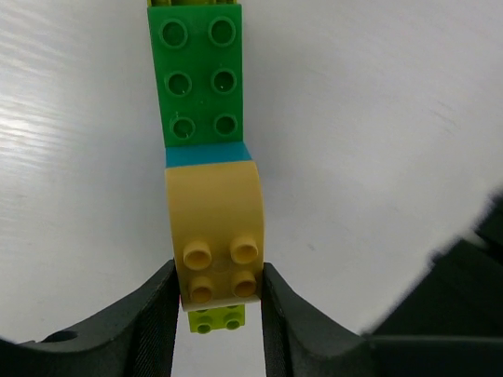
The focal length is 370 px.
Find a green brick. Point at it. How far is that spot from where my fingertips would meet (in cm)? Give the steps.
Where the fingertips would meet: at (220, 267), depth ≈ 14.9 cm
Green brick: at (196, 39), depth ≈ 12.0 cm
Ahead = object depth - fingertip depth = 12.0 - 14.9 = -2.9 cm
Right of the fingertips ≈ -0.7 cm
Down from the fingertips ≈ -7.9 cm
Straight-line distance = √(ahead² + right² + down²) = √((-2.9)² + (-0.7)² + (-7.9)²) = 8.4 cm
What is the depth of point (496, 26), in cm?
20.1
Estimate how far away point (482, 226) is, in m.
0.277
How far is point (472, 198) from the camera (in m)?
0.265
